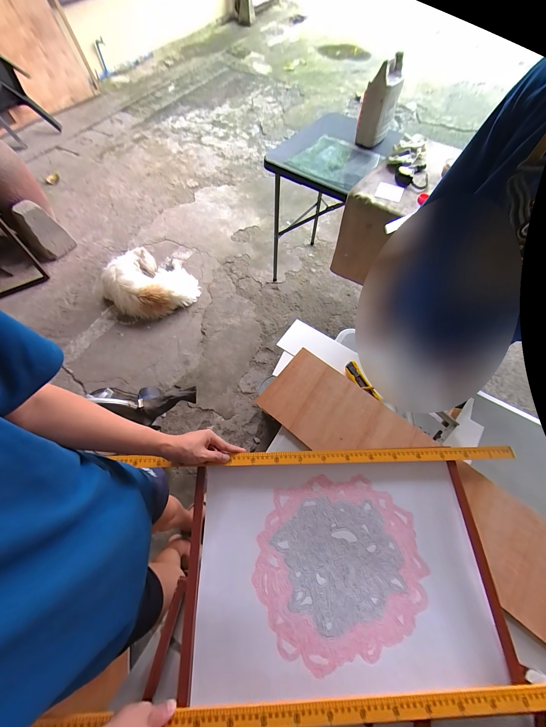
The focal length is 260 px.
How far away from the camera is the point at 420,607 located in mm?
473

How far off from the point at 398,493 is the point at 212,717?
1.525 ft

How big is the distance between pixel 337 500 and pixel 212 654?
0.326 m

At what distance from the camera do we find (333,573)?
49.5cm

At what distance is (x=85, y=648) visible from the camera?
32.1 centimetres

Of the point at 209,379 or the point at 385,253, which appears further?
the point at 209,379

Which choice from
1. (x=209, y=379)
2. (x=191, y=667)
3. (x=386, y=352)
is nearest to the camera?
(x=191, y=667)

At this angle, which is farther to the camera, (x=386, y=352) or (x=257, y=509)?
(x=386, y=352)

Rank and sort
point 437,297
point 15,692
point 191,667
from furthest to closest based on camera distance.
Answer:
1. point 437,297
2. point 191,667
3. point 15,692

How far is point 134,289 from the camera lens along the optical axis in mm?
1507

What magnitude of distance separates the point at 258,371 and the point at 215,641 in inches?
43.90

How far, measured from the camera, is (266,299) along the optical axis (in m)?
1.752

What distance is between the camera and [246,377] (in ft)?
4.773

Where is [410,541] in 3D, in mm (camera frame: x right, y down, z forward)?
(268, 348, 514)

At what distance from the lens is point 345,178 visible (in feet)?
3.499

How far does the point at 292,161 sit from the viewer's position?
46.62 inches

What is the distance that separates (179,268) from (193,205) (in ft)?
2.248

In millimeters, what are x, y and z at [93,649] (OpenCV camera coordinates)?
(-232, 371, 341)

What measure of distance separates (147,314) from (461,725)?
1801mm

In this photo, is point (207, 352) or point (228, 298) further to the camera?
point (228, 298)

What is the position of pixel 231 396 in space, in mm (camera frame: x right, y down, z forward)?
(-220, 176, 1408)

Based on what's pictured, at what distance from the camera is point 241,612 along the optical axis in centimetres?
46.7

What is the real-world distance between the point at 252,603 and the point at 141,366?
50.50 inches
